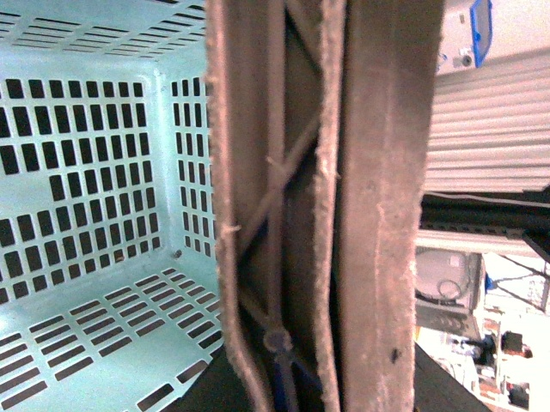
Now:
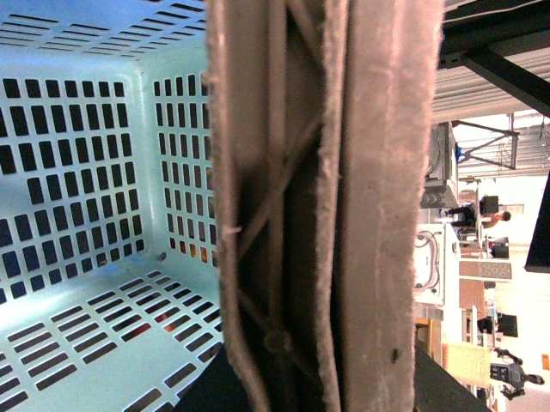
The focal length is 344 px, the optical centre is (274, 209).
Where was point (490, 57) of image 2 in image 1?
[549, 241]
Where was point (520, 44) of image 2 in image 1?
out of view
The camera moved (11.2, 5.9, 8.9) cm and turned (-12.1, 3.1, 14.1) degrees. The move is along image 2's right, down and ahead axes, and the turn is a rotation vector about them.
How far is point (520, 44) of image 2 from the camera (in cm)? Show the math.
In image 1: out of view, so can't triangulate
Estimated depth ≈ 58.3 cm
